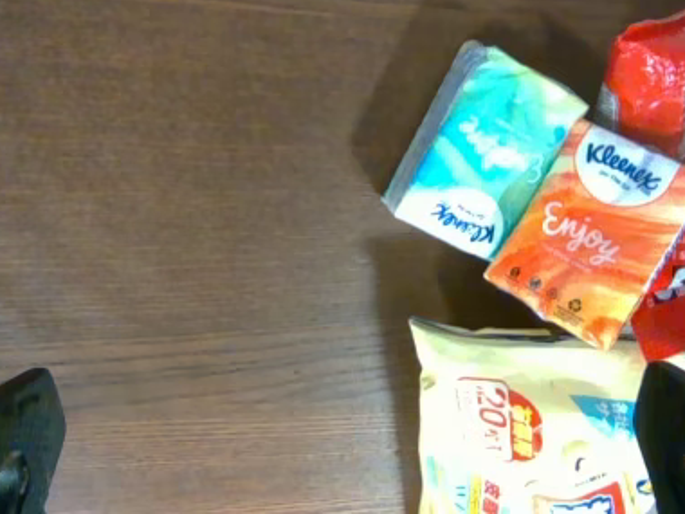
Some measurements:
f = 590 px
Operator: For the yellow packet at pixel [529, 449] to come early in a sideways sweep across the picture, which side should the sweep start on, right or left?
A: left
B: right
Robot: B
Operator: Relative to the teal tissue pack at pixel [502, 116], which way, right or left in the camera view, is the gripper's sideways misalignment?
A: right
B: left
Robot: B
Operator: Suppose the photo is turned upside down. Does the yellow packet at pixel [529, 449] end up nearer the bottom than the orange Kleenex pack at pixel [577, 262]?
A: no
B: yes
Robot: A
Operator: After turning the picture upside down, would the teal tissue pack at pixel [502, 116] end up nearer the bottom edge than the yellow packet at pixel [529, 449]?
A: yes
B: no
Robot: A
